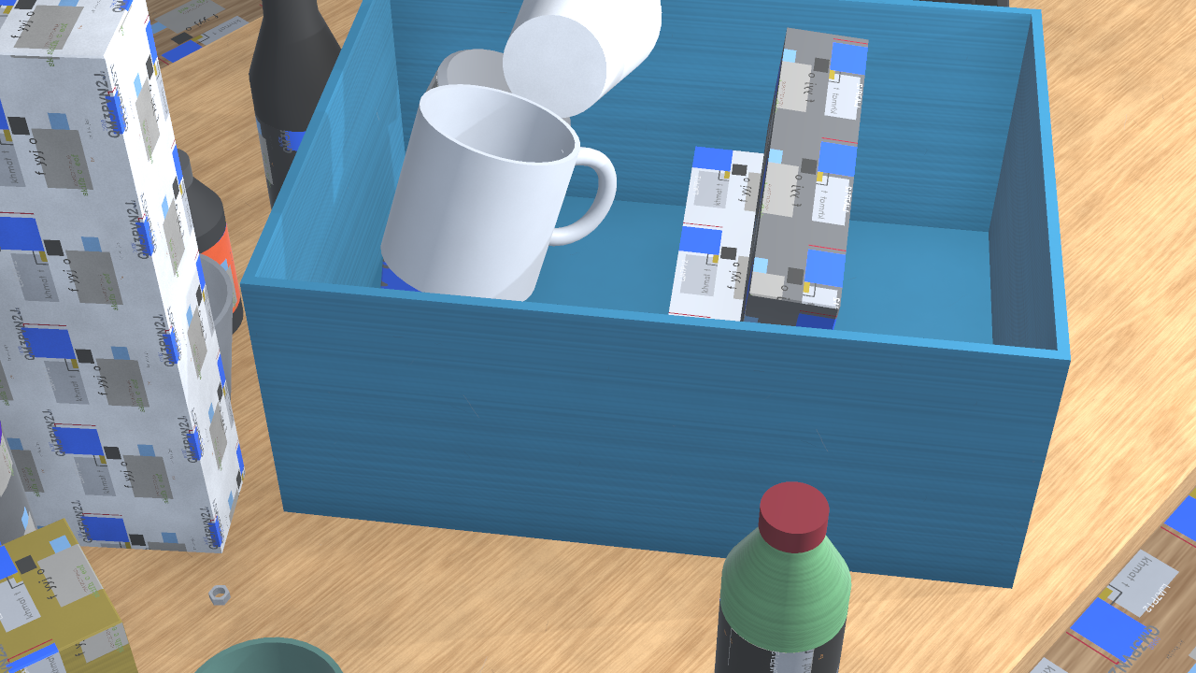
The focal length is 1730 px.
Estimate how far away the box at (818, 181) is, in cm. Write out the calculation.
Real span ~ 4.8 cm
Endpoints: (761, 174), (853, 186)
Span in the image = sqrt((853 - 761)**2 + (186 - 174)**2) = 93 px
Distance = focal length * real span / span in the image = 1730 * 4.8 / 93 = 89.3 cm
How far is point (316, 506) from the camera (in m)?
0.959
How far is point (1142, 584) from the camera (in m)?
1.812
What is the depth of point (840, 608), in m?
0.775
